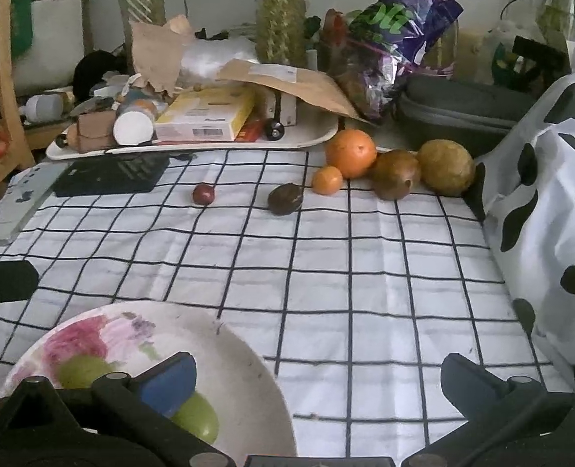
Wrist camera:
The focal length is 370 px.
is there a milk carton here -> no
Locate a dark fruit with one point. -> (x=285, y=199)
